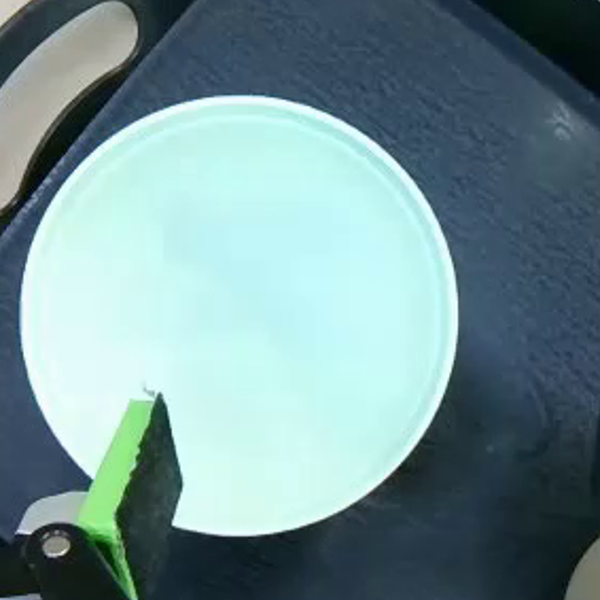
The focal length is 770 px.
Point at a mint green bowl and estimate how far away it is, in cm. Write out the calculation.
Location: (242, 263)
Edge pixels: (54, 202), (428, 423)
Size in pixels = √((428 − 54)² + (423 − 202)²) = 434 px
Actual size ≈ 11.0 cm
Depth = focal length × actual size / size in pixels = 770 × 11.0 / 434 = 19.5 cm
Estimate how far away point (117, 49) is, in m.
0.251
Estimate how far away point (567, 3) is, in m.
0.257
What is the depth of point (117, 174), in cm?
18.9
